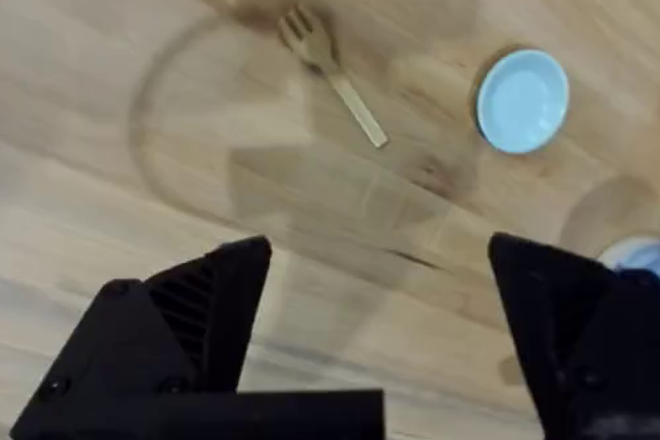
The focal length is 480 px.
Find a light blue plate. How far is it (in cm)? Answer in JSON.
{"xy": [524, 90], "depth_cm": 38.7}
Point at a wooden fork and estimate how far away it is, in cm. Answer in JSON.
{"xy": [304, 33], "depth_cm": 32.6}
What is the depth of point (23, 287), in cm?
33.7
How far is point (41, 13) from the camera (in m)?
0.287
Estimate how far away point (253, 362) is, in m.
0.410
